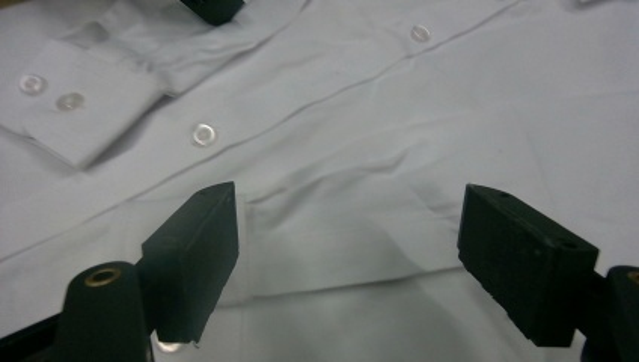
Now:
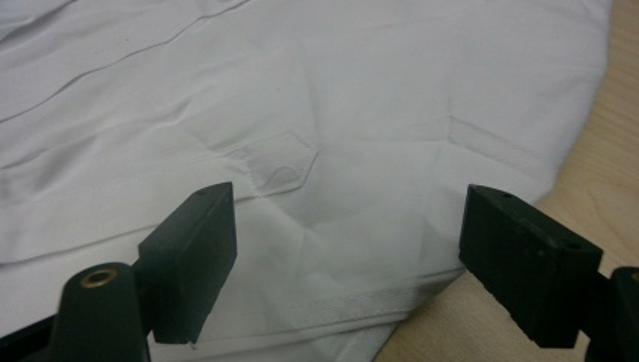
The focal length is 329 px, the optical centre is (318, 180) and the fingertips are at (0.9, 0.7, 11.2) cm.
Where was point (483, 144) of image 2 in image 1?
out of view
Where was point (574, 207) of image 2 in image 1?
out of view
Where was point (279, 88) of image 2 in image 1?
[497, 151]
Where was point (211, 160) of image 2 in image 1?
[433, 221]
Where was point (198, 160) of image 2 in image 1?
[419, 219]
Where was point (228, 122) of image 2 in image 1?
[447, 182]
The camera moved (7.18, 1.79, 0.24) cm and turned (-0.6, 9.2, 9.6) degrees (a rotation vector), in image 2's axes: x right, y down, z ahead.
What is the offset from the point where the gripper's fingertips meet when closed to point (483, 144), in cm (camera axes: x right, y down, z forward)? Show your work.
In image 1: out of view, so can't triangulate
Estimated depth ~ 14.7 cm
Right of the camera = (x - centre x) * depth / focal length = (483 - 318) * 14.7 / 329 = 7.4 cm
Down from the camera = (y - centre y) * depth / focal length = (144 - 180) * 14.7 / 329 = -1.6 cm
From the fingertips = (right, down, depth) - fingertips = (7.4, -1.6, 14.7) - (0.9, 0.7, 11.2) = (6.5, -2.3, 3.5) cm
Would the fingertips close on that exact spot? no
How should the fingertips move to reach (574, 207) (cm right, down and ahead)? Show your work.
In image 1: out of view, so can't triangulate
Estimated depth ~ 13.4 cm
Right of the camera ~ 10.6 cm
Down from the camera ~ 1.1 cm
From the fingertips = (right, down, depth) - fingertips = (10.6, 1.1, 13.4) - (0.9, 0.7, 11.2) = (9.7, 0.4, 2.2) cm
Would the fingertips close on that exact spot? no
